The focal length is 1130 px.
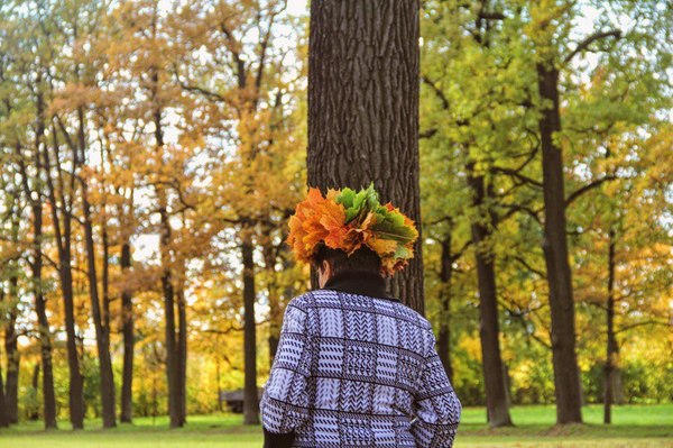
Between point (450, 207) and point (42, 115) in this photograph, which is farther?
point (42, 115)

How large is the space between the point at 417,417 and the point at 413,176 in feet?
7.98

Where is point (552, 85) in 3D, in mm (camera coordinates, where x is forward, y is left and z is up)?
(26844, -5125, 3275)

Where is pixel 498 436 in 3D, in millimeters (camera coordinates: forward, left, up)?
(25734, -3688, -4824)

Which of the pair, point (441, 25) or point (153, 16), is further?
point (153, 16)

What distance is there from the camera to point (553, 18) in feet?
78.1

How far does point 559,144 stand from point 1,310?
2188cm

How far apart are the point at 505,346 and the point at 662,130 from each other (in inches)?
646

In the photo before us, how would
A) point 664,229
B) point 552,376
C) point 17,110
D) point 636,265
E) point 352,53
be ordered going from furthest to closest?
1. point 552,376
2. point 17,110
3. point 636,265
4. point 664,229
5. point 352,53

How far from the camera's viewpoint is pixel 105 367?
124ft

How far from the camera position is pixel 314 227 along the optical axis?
4598 mm

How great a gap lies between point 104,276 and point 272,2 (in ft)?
36.8

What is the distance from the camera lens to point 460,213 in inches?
1239

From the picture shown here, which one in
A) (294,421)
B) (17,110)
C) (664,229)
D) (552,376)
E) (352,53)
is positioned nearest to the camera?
(294,421)

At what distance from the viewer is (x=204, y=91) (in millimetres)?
34969

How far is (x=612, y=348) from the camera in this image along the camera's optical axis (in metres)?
33.4

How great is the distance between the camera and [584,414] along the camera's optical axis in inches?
1848

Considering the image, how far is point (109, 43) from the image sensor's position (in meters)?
34.5

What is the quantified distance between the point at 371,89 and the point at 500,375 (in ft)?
80.2

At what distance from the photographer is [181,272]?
31.8m

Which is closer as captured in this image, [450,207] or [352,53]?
[352,53]

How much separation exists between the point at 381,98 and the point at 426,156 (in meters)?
22.6

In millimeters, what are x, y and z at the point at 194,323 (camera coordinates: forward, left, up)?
(43438, 5450, -3834)
